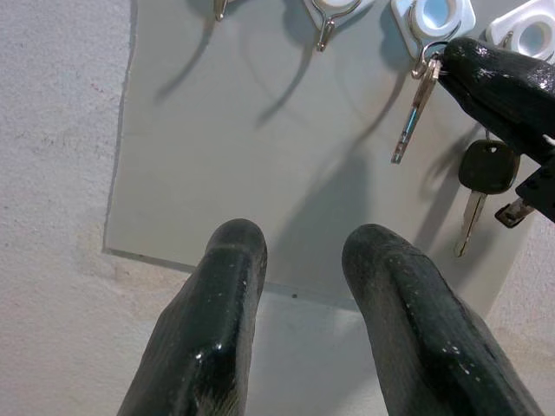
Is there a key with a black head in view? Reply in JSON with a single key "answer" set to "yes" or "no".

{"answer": "yes"}

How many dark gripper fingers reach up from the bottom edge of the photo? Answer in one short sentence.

There are two dark gripper fingers reaching up from the bottom edge.

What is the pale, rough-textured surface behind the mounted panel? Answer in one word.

Wall

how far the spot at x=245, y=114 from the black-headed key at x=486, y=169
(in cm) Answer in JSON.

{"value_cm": 15.7}

